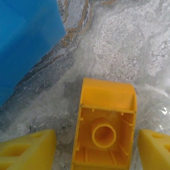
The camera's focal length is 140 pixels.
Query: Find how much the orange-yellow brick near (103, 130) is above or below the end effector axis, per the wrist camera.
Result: Jog 9 mm up.
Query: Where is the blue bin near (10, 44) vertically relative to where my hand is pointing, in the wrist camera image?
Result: Should be 64 mm up.
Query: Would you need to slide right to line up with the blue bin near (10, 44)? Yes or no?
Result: No
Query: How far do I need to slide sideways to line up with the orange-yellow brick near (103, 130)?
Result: Just about 4 mm to the right.
